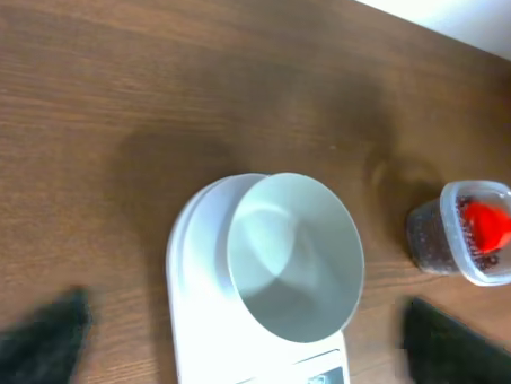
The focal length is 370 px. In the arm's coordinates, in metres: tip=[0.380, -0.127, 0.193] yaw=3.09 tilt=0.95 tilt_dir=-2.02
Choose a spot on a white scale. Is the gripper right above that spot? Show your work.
White scale: at (231, 352)
Going straight down, the gripper lands at: (112, 323)
Error right in the picture ≈ 0.083 m
Error up in the picture ≈ -0.020 m
Picture right, in the arm's axes = (cos(yaw), sin(yaw)) = (cos(3.09), sin(3.09)) = (-0.999, 0.052)
Picture up, in the arm's axes = (-sin(yaw), cos(yaw)) = (-0.052, -0.999)
Move = error right · picture right + error up · picture up = 0.083 · (-0.999, 0.052) + (-0.020) · (-0.052, -0.999) = (-0.082, 0.024) m
Goal = tip + move = (0.380, -0.127) + (-0.082, 0.024) = (0.298, -0.103) m
Distance to move = √((-0.082)² + 0.024²) = 0.085 m
Lined up (within 0.02 m)? 0.085 ≥ 0.02, so no
